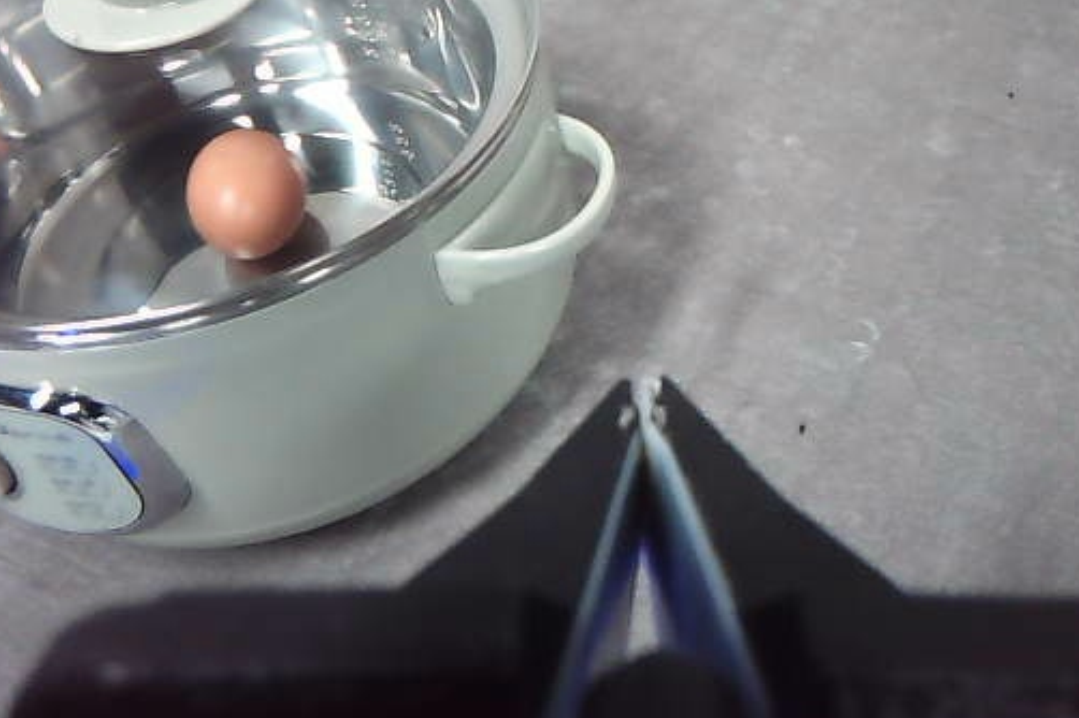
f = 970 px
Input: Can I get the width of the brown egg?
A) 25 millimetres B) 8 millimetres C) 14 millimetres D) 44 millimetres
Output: D)
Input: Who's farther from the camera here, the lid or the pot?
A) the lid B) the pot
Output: A)
